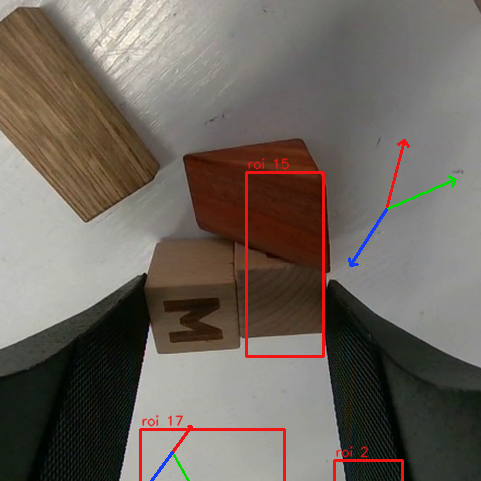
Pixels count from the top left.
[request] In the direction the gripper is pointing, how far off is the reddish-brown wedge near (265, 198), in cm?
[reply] 0.9
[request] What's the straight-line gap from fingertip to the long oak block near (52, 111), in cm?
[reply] 8.0
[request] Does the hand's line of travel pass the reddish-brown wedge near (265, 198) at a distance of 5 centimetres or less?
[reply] Yes.
